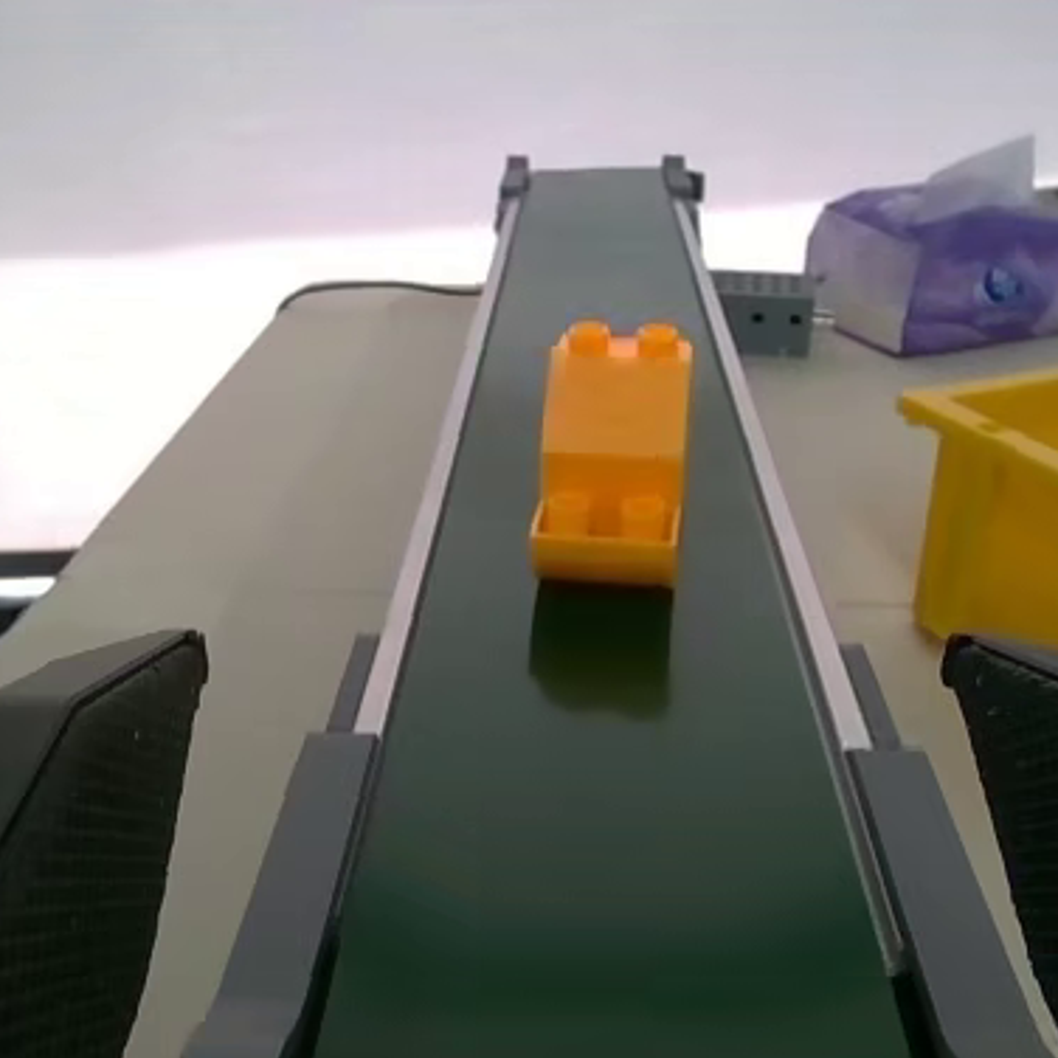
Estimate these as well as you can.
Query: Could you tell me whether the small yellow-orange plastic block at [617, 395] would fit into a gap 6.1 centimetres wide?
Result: Yes
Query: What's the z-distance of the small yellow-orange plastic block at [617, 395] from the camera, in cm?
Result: Close to 19.6 centimetres.
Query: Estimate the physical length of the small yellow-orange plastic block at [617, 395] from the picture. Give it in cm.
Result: Around 4.5 centimetres, longest side.
